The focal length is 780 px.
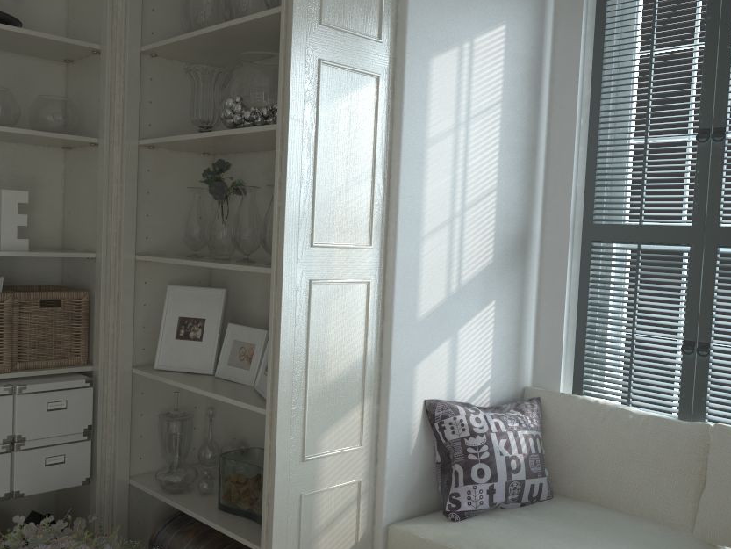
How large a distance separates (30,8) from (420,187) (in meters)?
1.66

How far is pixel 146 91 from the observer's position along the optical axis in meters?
2.80

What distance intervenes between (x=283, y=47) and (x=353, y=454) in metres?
1.19

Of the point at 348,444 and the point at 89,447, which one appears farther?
the point at 89,447

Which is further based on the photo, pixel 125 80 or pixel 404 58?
pixel 125 80

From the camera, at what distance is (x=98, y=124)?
9.24 ft

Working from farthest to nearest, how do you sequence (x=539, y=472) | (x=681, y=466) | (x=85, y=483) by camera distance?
1. (x=85, y=483)
2. (x=539, y=472)
3. (x=681, y=466)

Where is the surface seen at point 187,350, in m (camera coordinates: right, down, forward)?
(-0.63, 0.27, 2.77)

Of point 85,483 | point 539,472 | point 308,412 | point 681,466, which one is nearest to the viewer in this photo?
point 308,412

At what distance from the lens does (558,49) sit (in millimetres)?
2865

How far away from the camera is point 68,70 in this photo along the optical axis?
299cm

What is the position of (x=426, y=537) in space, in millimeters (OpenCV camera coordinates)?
(183, 781, 2306)

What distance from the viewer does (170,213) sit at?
9.51 ft

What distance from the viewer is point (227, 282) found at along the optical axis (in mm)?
2952

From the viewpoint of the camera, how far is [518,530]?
2.31 meters

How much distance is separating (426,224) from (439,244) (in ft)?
0.30

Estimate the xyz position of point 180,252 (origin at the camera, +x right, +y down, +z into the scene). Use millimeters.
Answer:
(-699, -83, 2937)

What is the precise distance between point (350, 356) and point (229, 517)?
69 centimetres

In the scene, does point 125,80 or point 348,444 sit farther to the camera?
point 125,80

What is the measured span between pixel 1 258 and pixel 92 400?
651 mm

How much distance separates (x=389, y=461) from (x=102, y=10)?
1.84 m

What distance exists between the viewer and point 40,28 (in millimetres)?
2930

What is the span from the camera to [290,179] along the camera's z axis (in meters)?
2.10
